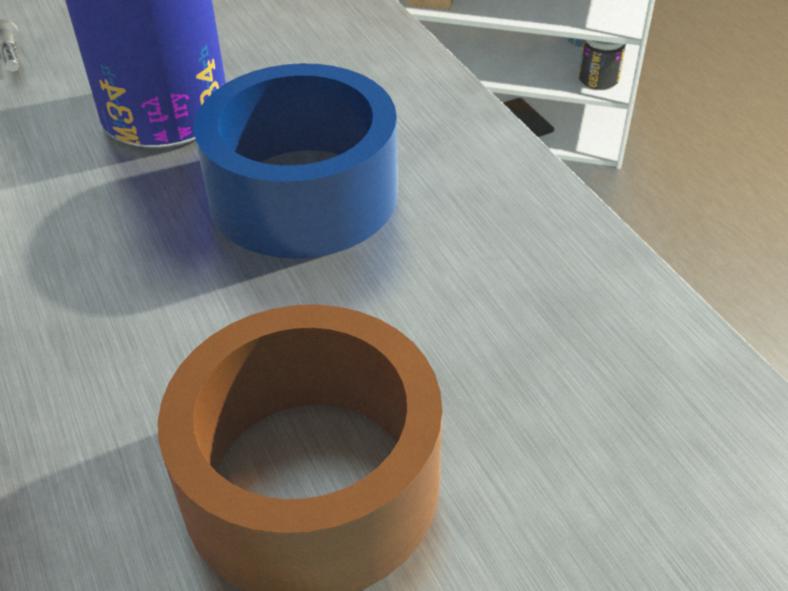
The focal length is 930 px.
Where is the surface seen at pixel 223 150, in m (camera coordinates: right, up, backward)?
(-0.080, 0.068, -0.437)

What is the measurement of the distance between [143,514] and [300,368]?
8.2 centimetres

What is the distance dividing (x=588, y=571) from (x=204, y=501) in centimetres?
14.0

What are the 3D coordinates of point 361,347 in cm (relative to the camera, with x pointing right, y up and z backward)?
(-1.2, -2.0, -35.6)

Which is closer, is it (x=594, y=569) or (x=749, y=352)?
(x=594, y=569)

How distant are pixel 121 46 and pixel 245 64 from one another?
120 millimetres

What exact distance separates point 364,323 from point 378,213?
11.5 cm

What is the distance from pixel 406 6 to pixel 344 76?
1460 mm

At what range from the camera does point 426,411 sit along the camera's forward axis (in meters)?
0.328

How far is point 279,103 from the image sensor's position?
1.610 ft

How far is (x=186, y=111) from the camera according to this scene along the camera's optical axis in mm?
504

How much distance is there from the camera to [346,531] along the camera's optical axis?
301 millimetres

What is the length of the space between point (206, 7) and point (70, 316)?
17.7 cm

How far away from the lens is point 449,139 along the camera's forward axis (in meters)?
0.520

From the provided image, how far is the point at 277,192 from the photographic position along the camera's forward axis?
1.395 feet

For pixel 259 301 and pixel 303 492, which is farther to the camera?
pixel 259 301

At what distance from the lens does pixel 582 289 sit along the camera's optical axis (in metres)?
0.437

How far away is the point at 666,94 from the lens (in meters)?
2.161

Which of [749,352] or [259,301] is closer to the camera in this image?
[749,352]

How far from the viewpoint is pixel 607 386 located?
396 mm

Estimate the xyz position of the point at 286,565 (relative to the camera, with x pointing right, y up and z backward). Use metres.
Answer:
(-0.036, -0.090, -0.310)

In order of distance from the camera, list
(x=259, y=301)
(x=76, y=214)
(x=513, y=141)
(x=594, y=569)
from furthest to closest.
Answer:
(x=513, y=141) → (x=76, y=214) → (x=259, y=301) → (x=594, y=569)

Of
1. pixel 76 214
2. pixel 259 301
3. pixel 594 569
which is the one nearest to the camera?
pixel 594 569
